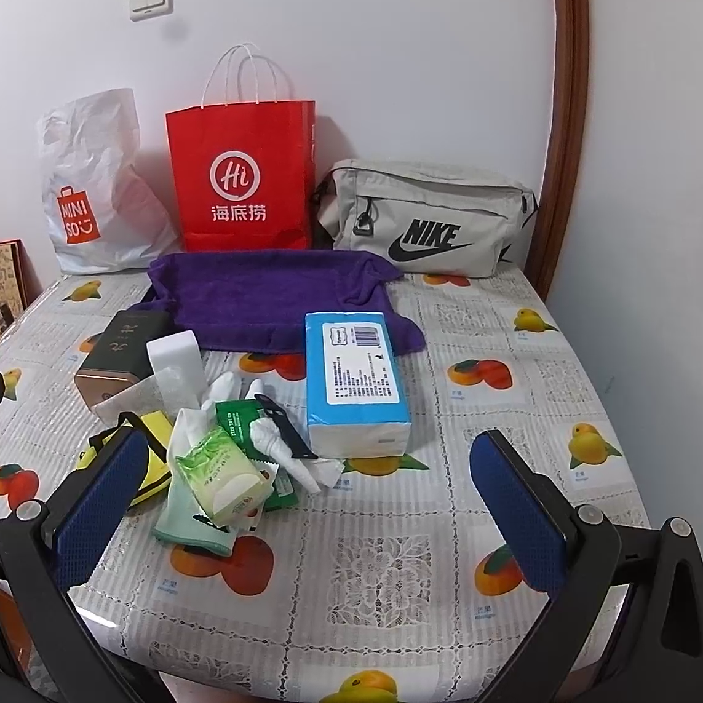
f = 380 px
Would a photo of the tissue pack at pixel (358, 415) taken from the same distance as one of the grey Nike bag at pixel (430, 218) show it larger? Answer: no
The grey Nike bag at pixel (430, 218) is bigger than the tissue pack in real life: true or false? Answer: true
